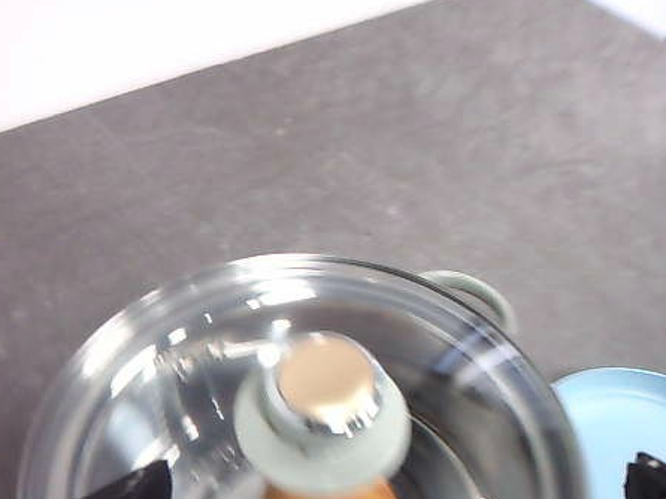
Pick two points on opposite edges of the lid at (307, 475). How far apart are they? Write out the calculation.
Actual span ≈ 24.3 cm
Endpoints: (21, 473), (580, 477)
Span in pixels = √((580 - 21)² + (477 - 473)²) = 559 px
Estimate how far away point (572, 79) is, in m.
0.824
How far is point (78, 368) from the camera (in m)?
0.312
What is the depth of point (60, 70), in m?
0.634
